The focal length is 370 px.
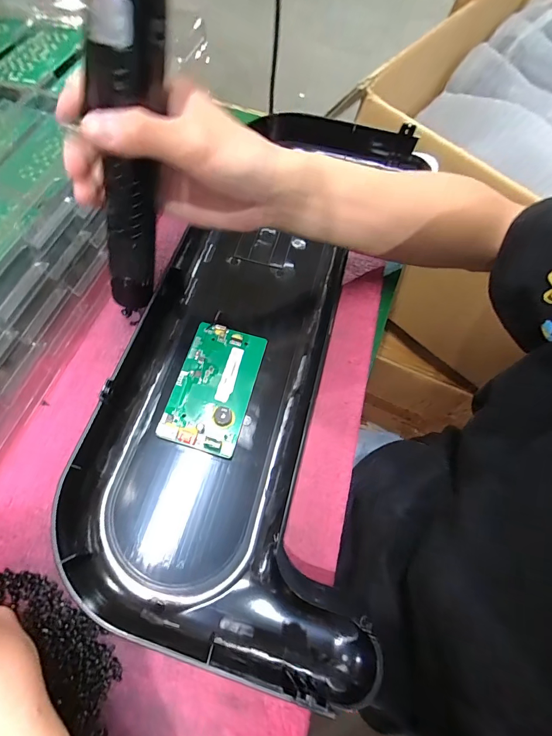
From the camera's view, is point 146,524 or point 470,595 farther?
point 470,595

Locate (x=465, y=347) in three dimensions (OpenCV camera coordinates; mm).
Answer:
(285, -29, 614)

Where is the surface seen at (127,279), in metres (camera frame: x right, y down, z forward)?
(-0.113, -0.066, 0.264)

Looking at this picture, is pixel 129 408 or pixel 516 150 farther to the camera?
pixel 516 150

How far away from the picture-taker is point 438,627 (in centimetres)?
28.9

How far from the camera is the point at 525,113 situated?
2.078 ft

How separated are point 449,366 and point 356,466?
0.267 m

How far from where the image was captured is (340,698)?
0.650 feet

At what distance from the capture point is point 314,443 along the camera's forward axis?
0.945 ft

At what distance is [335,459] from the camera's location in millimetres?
285

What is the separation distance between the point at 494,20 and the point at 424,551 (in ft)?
2.713

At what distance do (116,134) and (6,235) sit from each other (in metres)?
0.121

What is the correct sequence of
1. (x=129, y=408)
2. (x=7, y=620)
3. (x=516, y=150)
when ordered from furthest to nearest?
1. (x=516, y=150)
2. (x=129, y=408)
3. (x=7, y=620)

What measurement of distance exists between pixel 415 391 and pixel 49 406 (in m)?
0.614

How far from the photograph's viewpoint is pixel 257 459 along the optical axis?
27.3 centimetres

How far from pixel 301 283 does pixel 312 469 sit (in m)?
0.208

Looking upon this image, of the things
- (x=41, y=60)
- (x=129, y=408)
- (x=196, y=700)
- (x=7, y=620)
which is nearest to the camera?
(x=7, y=620)

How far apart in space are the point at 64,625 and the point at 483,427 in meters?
0.375

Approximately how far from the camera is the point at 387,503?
43.6 centimetres

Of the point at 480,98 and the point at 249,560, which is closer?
the point at 249,560

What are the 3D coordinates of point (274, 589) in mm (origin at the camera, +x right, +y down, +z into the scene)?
(-2, 140, 226)

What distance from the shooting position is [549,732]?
0.667 feet

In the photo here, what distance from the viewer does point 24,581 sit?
212 millimetres
